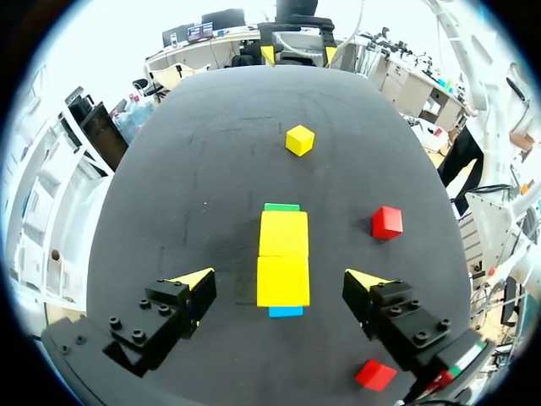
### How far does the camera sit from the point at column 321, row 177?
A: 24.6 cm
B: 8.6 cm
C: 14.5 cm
A

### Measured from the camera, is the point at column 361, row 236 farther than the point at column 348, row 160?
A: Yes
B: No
B

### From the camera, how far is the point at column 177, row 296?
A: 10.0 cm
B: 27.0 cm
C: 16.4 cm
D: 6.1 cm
D

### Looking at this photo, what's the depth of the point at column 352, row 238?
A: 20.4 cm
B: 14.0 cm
A

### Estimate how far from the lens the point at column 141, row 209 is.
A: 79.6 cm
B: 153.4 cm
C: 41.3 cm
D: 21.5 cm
D

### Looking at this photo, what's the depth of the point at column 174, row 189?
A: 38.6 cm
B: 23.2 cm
B

